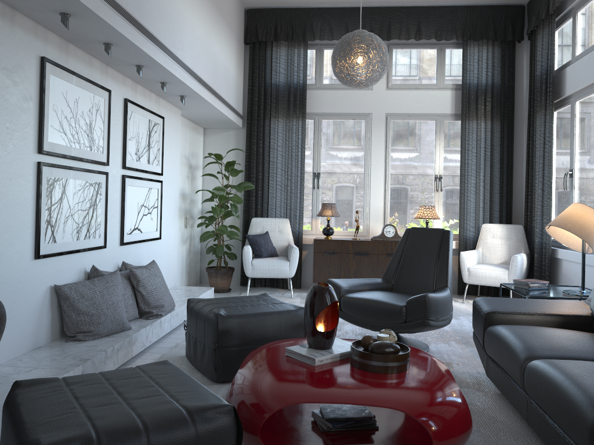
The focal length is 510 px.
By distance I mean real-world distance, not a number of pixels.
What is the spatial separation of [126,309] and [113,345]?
547mm

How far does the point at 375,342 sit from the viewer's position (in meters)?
2.13

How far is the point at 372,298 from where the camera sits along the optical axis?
3361 mm

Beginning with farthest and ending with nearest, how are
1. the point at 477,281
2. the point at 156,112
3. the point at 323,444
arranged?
the point at 477,281 > the point at 156,112 > the point at 323,444

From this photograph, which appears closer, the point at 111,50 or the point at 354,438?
the point at 354,438

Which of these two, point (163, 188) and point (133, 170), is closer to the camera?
point (133, 170)

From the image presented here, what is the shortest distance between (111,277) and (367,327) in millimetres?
1663

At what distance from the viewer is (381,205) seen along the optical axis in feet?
19.8

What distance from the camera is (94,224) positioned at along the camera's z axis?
3.35m

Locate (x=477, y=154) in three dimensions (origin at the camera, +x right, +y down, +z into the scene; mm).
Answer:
(2031, -536, 5795)

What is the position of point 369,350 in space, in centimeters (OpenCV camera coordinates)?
(29, 59, 204)

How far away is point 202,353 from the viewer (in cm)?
285

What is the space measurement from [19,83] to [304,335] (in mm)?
2022

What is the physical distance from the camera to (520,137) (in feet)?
19.4

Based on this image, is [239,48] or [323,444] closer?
[323,444]

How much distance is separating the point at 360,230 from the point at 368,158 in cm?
85

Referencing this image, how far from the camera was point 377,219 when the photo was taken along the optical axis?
6.04 meters

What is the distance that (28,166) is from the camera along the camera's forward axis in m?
2.67

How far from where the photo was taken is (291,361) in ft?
6.98

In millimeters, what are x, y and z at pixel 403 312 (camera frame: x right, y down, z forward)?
(654, 677, 3156)

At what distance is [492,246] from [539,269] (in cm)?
59

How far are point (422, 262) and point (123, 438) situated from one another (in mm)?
2802

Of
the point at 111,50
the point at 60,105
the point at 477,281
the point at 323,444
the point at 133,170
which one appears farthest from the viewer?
the point at 477,281
